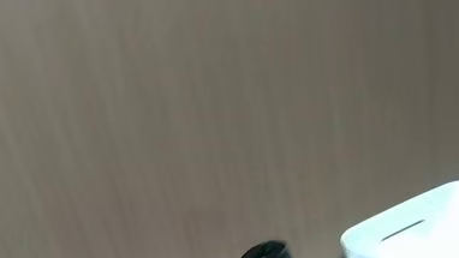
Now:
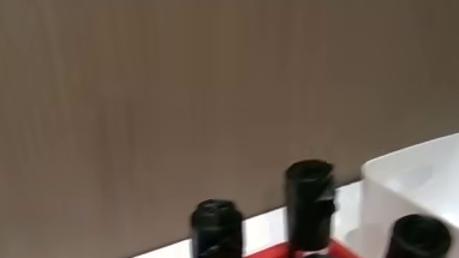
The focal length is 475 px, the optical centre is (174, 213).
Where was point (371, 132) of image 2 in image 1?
[371, 196]
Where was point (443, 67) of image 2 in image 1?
[431, 120]
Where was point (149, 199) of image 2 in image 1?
out of view
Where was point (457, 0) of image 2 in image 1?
[421, 58]
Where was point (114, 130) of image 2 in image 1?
[98, 243]
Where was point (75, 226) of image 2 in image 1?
out of view
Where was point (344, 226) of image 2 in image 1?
out of view
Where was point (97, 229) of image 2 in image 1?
out of view
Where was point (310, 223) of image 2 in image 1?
out of view
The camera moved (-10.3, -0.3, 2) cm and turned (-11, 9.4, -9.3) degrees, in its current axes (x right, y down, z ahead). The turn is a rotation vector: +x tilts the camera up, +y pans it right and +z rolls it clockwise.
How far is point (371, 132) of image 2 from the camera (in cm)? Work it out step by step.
In image 1: (371, 196)
Lens distortion: small
Without the rotation = (371, 196) rotated by (11, -9.4, 9.3) degrees = (295, 132)
Shift in x = 295 - 371 = -76 px
Pixels from centre = 295 - 174 = 121 px
Depth = (focal length * move right - pixels from centre * move ahead) / shift = (475 * (-10.3) - 121 * 2) / (-76) = (-4892.5 - 242) / (-76) = -5134.5 / (-76) = 67.6 cm
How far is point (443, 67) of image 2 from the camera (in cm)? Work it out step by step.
In image 1: (431, 120)
Lens distortion: small
Without the rotation = (431, 120) rotated by (11, -9.4, 9.3) degrees = (365, 68)
Shift in x = 365 - 443 = -78 px
Pixels from centre = 365 - 174 = 191 px
Depth = (focal length * move right - pixels from centre * move ahead) / shift = (475 * (-10.3) - 191 * 2) / (-78) = (-4892.5 - 382) / (-78) = -5274.5 / (-78) = 67.6 cm
